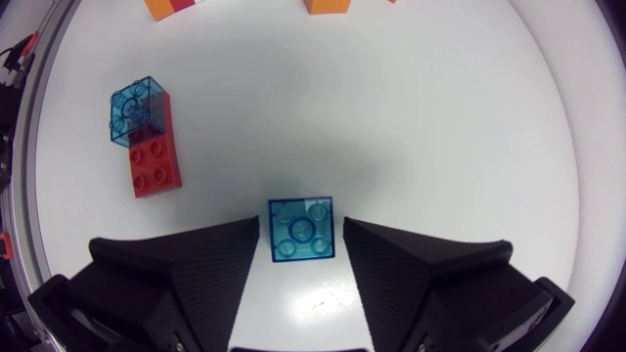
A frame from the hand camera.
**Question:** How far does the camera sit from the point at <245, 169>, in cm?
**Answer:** 12.3 centimetres.

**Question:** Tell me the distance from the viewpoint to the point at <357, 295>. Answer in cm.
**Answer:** 11.9 centimetres.

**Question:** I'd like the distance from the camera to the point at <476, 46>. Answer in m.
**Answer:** 0.168 metres.

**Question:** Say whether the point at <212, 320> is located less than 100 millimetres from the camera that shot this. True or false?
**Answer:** True.

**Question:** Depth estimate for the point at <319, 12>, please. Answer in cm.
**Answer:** 14.3 centimetres.

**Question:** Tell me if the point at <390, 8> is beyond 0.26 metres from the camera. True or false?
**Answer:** False.

